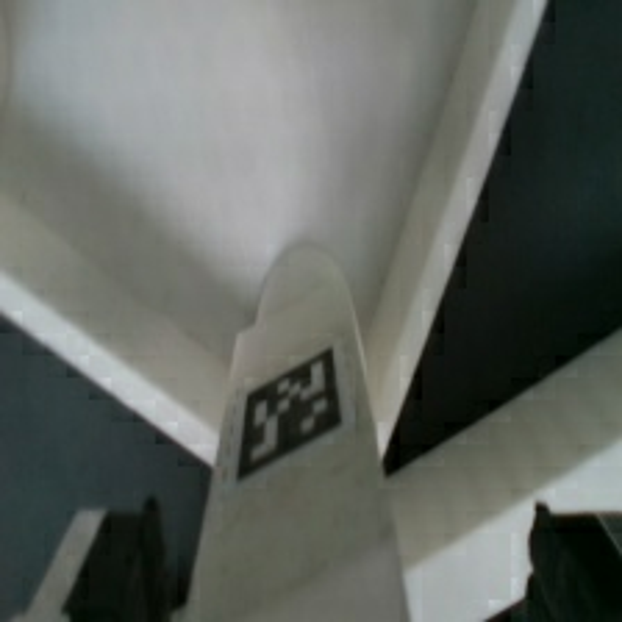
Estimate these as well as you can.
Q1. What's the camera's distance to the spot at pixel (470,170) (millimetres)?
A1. 112

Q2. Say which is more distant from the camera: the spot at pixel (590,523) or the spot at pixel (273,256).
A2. spot at pixel (273,256)

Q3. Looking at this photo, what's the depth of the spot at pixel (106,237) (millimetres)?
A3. 140

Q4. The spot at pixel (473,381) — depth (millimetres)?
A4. 155

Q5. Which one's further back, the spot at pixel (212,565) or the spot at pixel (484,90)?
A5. spot at pixel (484,90)

